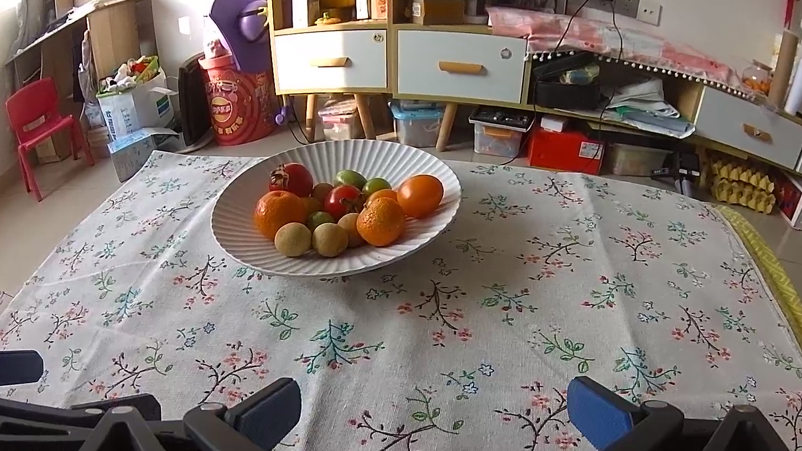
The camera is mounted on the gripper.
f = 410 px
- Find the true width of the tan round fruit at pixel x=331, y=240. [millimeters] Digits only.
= 26
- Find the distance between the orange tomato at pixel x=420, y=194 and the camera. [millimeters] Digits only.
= 308
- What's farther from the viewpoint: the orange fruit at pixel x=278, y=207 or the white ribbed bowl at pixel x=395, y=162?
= white ribbed bowl
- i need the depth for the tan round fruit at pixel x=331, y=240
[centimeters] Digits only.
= 28.8
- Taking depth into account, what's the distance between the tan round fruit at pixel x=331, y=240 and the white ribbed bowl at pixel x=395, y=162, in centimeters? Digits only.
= 13.5
